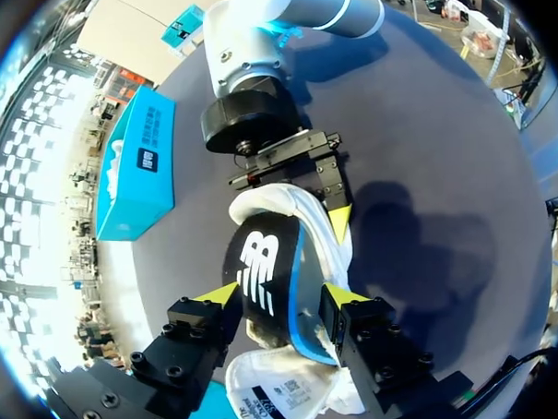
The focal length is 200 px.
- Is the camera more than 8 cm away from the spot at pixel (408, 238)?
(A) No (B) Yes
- (B)
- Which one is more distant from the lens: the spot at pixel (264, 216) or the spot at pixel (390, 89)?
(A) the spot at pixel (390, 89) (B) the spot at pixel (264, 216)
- (A)
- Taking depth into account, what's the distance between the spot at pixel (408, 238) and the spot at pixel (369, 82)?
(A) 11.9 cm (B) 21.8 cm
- (B)
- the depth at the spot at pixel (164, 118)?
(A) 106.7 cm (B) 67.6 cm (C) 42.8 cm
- (C)
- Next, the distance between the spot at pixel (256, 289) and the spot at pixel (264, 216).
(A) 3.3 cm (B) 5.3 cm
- (B)
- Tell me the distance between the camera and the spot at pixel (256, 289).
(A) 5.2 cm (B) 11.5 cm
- (B)
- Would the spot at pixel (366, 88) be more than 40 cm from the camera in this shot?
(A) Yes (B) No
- (B)
